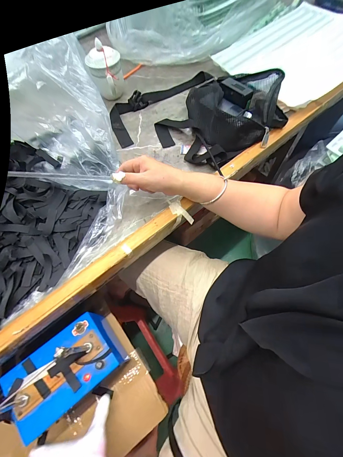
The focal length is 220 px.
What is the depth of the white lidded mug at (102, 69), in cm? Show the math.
Edge pixels: (94, 40), (121, 95)
Physical size ≈ 15.5 cm
Size in pixels = √((121 − 94)² + (95 − 40)²) = 61 px
Depth = focal length × physical size / size in pixels = 220 × 15.5 / 61 = 55.9 cm
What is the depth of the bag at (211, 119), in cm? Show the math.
Edge pixels: (111, 125), (288, 119)
Physical size ≈ 42.6 cm
Size in pixels = √((288 − 111)² + (125 − 119)²) = 177 px
Depth = focal length × physical size / size in pixels = 220 × 42.6 / 177 = 52.9 cm
